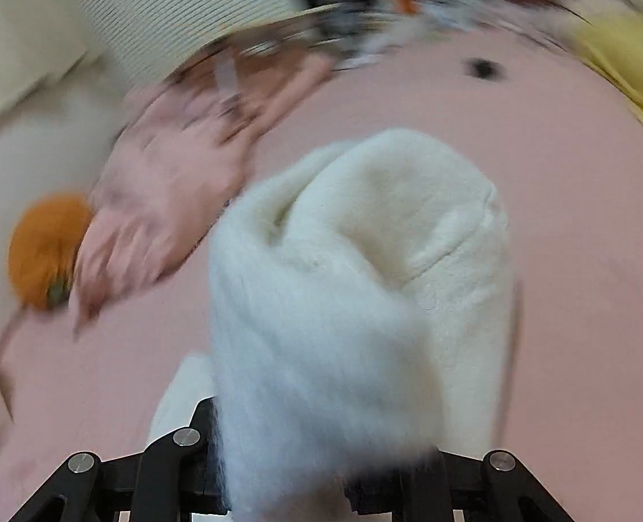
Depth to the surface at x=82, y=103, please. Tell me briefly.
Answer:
Depth: 116.4 cm.
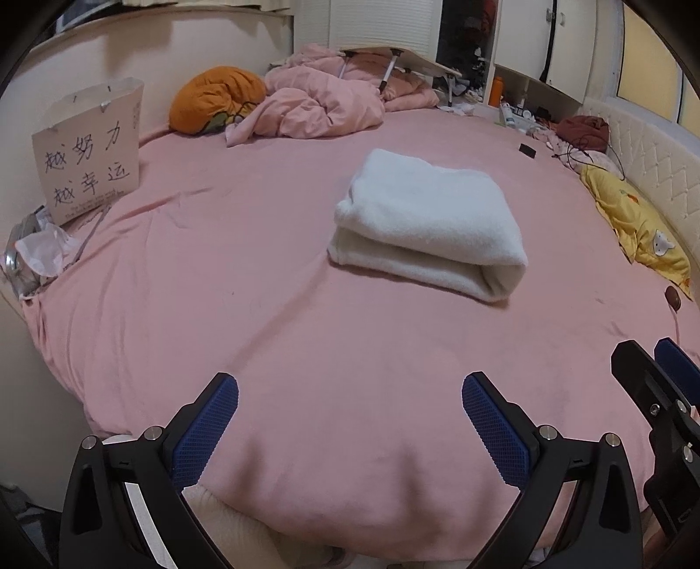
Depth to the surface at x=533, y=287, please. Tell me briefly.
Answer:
Depth: 30.1 cm.
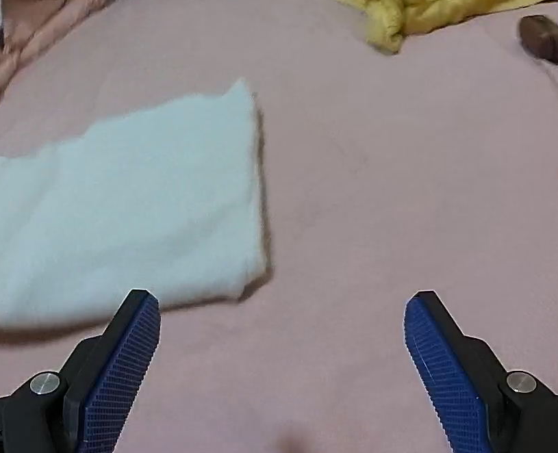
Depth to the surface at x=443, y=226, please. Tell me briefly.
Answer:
Depth: 25.7 cm.
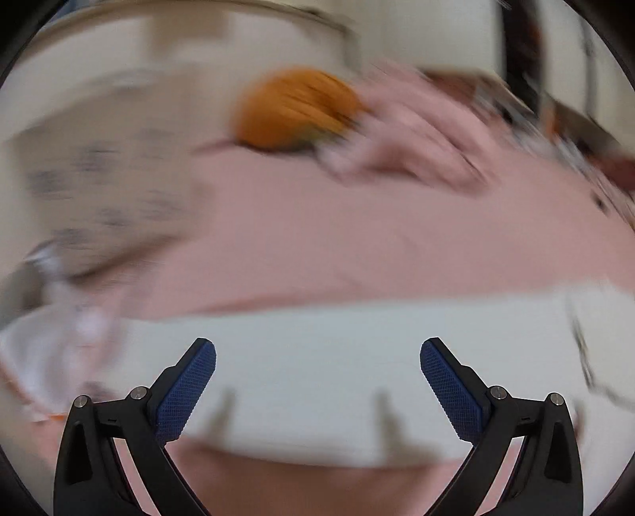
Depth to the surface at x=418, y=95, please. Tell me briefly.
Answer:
Depth: 49.9 cm.
